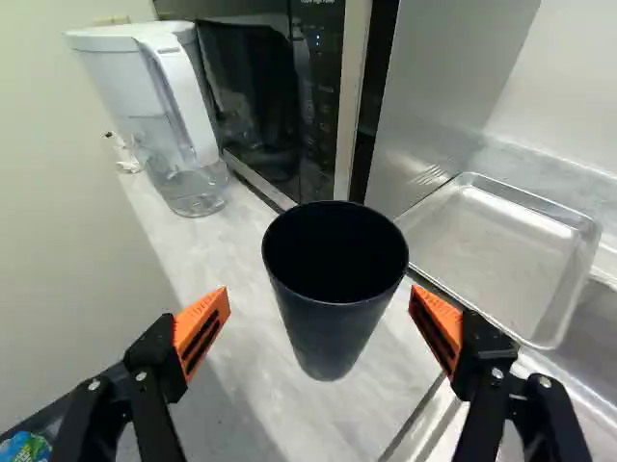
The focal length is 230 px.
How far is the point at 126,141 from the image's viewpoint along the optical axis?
325 mm

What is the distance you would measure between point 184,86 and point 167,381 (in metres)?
0.269

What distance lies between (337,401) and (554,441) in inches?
7.20

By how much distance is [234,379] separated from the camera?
24.1 centimetres

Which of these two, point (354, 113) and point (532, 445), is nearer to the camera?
point (532, 445)

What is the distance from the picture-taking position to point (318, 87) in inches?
8.10

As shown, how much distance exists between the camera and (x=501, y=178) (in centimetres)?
47.1

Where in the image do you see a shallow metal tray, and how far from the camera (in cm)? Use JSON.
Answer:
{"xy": [496, 254], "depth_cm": 35.5}

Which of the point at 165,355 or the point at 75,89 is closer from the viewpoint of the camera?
the point at 165,355

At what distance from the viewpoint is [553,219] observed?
406mm

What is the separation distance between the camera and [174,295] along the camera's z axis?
0.314 m

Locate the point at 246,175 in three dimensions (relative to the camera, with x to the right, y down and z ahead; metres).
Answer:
(-0.136, -0.126, 0.444)

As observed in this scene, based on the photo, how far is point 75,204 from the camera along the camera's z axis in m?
0.612

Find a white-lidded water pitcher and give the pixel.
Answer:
(159, 115)

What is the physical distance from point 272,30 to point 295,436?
378 millimetres

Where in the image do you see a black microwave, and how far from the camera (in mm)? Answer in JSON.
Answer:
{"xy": [265, 96], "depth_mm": 277}

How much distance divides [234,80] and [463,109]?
318mm

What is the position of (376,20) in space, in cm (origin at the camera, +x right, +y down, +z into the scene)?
(4.0, -14.7, 15.1)

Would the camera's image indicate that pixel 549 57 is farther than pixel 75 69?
No

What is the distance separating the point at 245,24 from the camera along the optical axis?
239mm
